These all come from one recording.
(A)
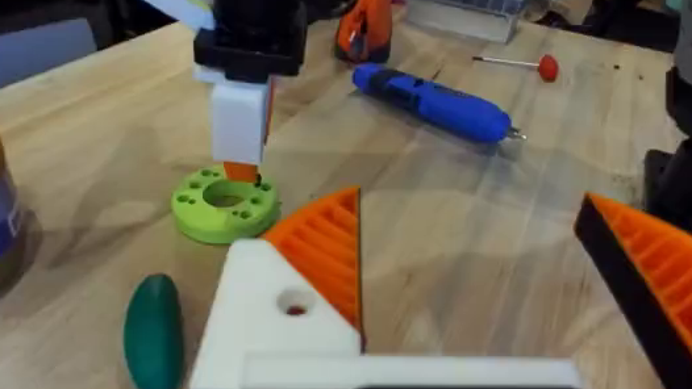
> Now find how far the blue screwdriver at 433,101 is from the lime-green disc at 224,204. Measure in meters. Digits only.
0.264
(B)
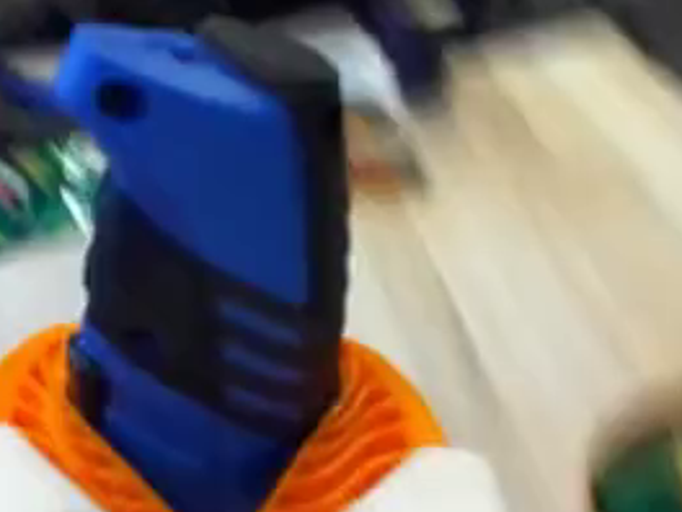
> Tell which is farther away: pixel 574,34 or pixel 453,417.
pixel 574,34
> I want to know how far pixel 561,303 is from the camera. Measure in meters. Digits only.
0.655
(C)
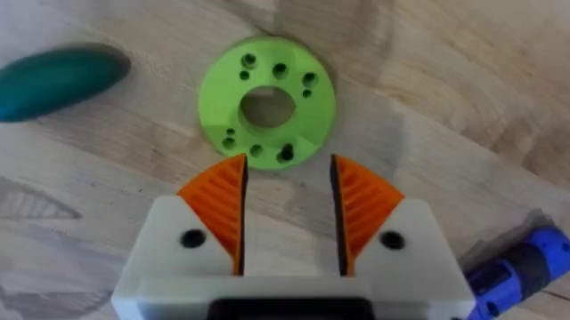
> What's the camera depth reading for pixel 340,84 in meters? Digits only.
0.223
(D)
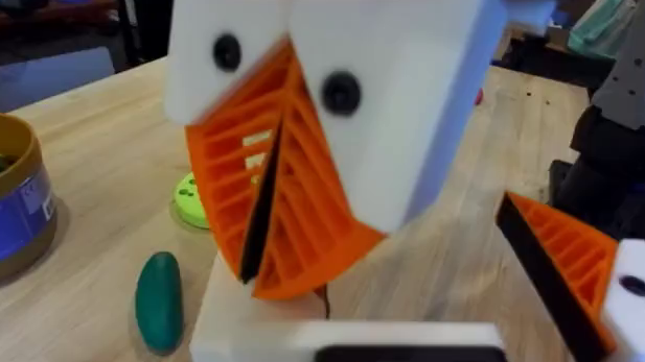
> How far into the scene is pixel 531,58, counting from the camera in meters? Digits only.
1.434
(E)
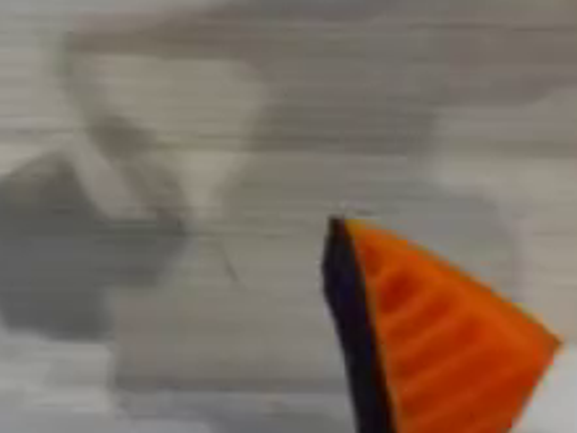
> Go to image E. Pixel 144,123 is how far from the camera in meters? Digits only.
0.340
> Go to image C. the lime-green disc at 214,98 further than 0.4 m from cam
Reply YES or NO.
NO
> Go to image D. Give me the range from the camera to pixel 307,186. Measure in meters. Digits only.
0.124
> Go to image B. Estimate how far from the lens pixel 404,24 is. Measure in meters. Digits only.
0.905
